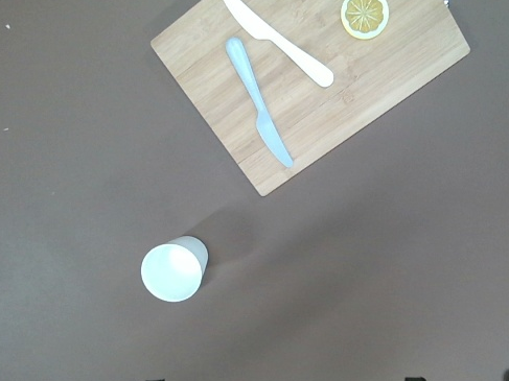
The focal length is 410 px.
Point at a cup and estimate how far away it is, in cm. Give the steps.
Location: (174, 266)
Endpoints: (141, 268), (204, 268)
Apparent size = 204 - 141 = 63 px
Real size ~ 7.9 cm
Distance = focal length * real size / apparent size = 410 * 7.9 / 63 = 51.4 cm
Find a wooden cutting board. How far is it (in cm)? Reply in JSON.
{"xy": [379, 71], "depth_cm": 51.4}
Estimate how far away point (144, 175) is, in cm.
55.4
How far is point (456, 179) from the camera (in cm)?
56.0
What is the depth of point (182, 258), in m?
0.508
